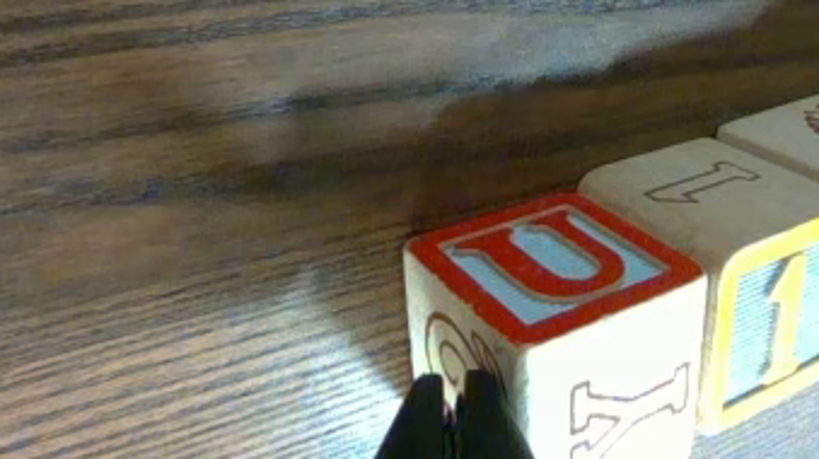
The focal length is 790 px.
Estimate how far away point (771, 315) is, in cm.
10.8
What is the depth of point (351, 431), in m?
0.118
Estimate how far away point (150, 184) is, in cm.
9.2
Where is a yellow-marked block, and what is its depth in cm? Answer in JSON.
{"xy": [762, 223], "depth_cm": 10.7}
